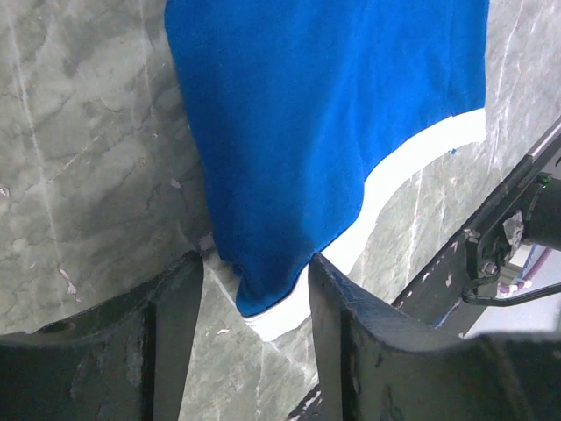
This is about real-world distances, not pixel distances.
Euclidean distance pixel (266, 384) to pixel (240, 168)	13.2 cm.
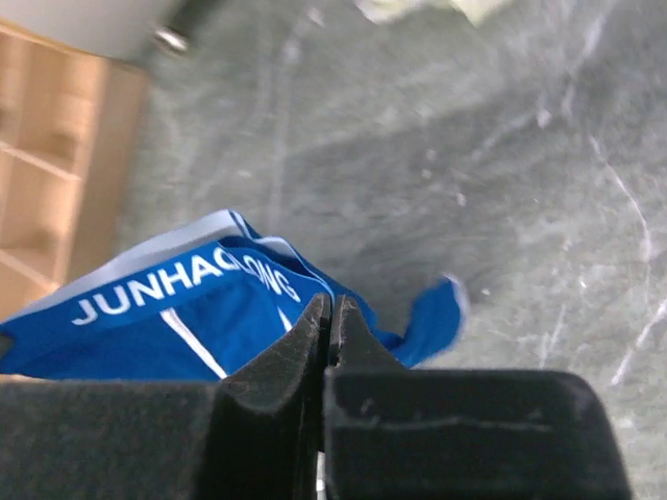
Euclidean distance pixel (5, 263) to pixel (49, 145)	13.0 cm.
